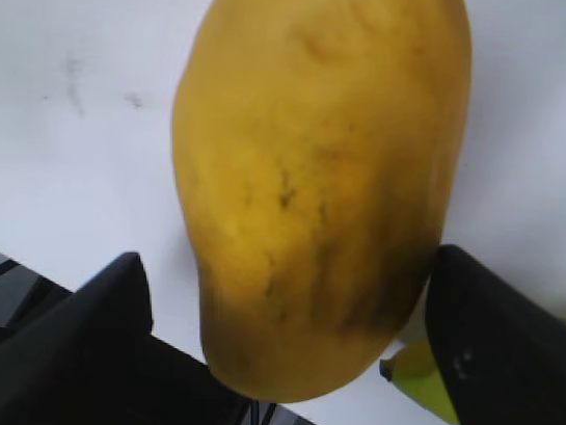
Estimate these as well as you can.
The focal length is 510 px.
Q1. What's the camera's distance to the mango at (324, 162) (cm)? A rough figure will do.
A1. 9 cm

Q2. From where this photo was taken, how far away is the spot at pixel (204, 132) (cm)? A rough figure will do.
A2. 10 cm

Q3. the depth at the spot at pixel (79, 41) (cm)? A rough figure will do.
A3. 14 cm

